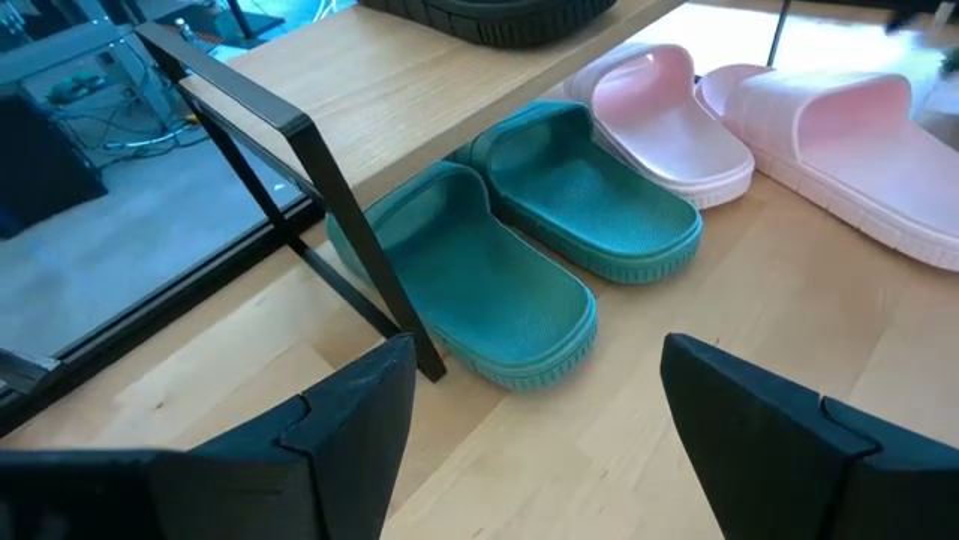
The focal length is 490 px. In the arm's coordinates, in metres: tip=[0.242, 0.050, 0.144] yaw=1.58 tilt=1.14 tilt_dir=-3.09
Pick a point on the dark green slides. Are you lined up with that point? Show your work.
Dark green slides: pixel (523, 257)
Spot straight below the gripper: below the picture
Gap right in the picture ≈ 0.003 m
Gap up in the picture ≈ 0.170 m
Picture right, in the arm's axes = (cos(yaw), sin(yaw)) = (cos(1.58), sin(1.58)) = (-0.009, 1.000)
Picture up, in the arm's axes = (-sin(yaw), cos(yaw)) = (-1.000, -0.009)
Move = gap right × picture right + gap up × picture up = 0.003 × (-0.009, 1.000) + 0.170 × (-1.000, -0.009) = (-0.170, 0.001) m
Target = tip + move = (0.242, 0.050) + (-0.170, 0.001) = (0.072, 0.051) m
Length of the move = √((-0.170)² + 0.001²) = 0.170 m
Lined up (within 0.02 m)? 0.170 ≥ 0.02, so no
